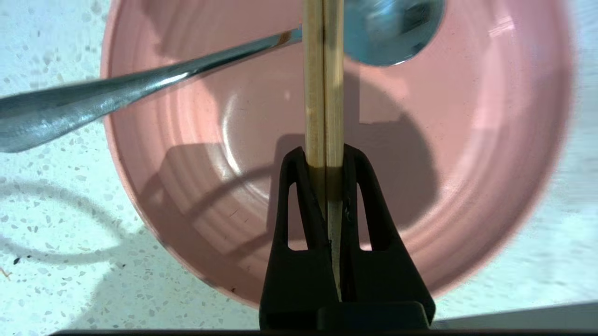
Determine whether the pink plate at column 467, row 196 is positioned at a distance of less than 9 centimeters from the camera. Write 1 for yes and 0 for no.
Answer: 0
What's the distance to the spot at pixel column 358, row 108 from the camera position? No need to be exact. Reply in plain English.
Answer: Maybe 16 centimeters.
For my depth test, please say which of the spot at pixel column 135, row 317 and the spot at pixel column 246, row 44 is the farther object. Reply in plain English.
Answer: The spot at pixel column 135, row 317 lies farther out.
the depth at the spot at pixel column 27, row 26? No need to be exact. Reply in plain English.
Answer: Depth: 15 centimeters.
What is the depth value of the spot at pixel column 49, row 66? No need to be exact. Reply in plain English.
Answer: Its depth is about 15 centimeters.
